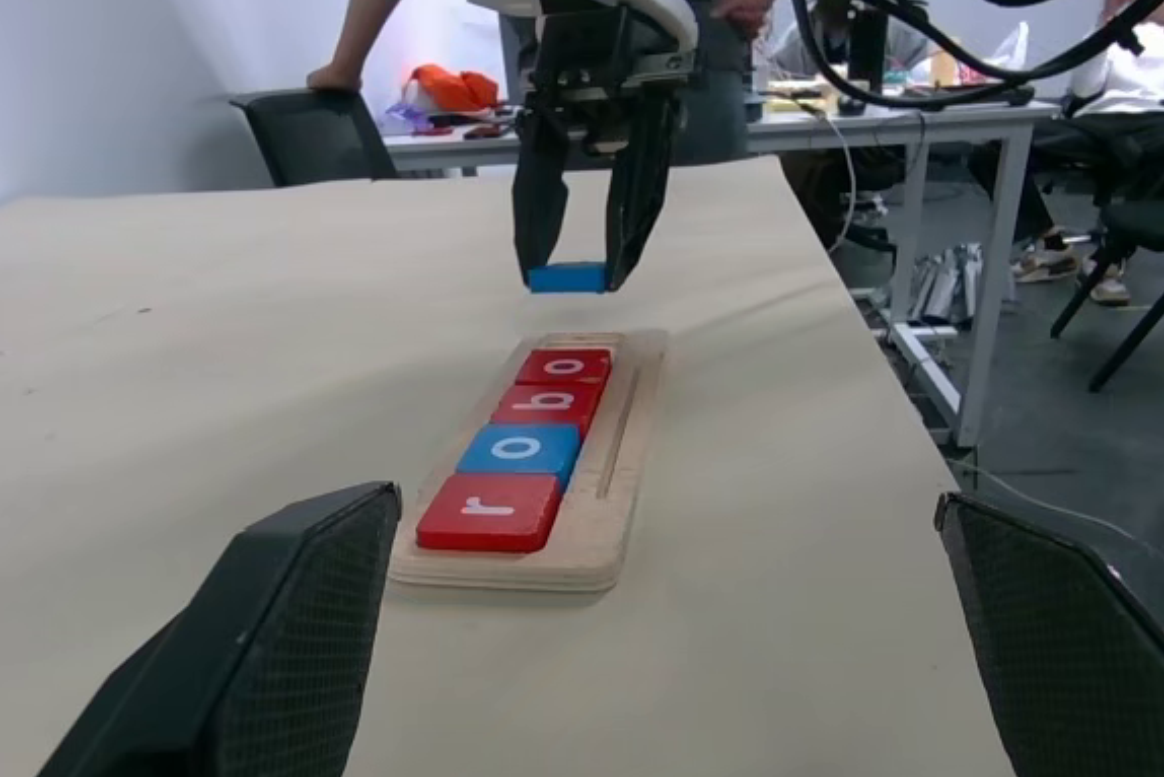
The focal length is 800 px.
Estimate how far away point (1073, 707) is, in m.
0.07
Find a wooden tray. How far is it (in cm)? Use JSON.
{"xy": [583, 556], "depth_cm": 18.2}
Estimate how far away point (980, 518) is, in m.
0.09
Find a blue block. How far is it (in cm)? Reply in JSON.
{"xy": [505, 449], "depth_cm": 22.3}
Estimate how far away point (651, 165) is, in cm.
29.4
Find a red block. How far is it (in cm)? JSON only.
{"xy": [479, 512], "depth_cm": 19.4}
